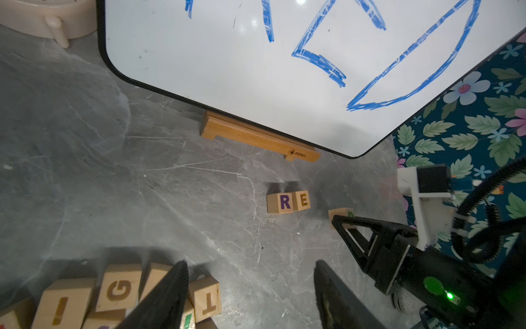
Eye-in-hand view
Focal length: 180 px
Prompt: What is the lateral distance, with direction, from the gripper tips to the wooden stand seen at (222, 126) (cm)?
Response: 3.9 to the left

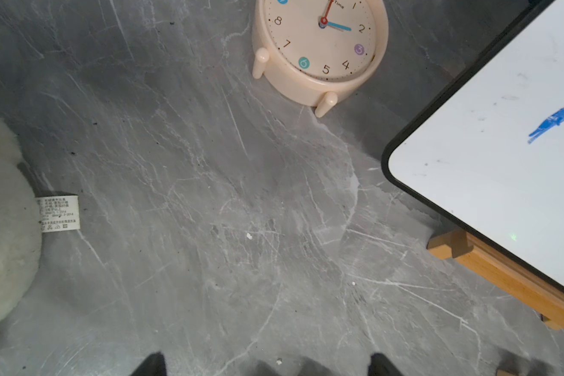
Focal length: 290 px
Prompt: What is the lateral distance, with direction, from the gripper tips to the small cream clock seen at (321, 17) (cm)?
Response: 4.4 to the right

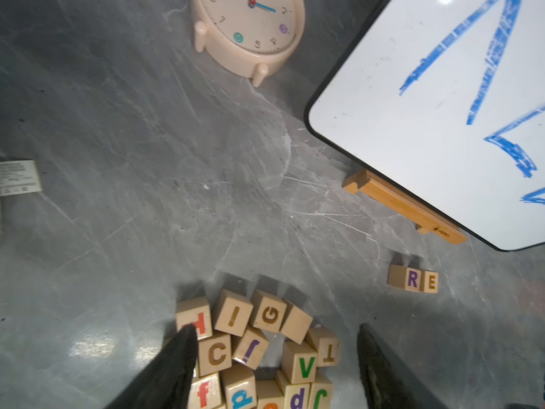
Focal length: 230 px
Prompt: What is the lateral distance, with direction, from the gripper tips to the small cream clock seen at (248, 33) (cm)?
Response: 3.5 to the left

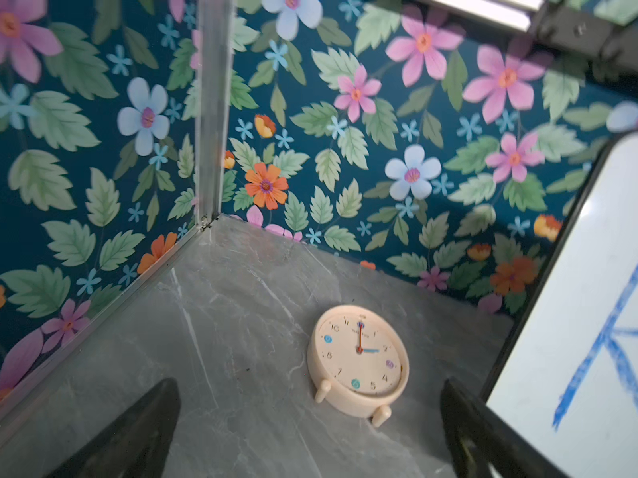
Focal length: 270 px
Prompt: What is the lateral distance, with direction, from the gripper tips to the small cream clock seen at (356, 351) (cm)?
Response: 5.3 to the right

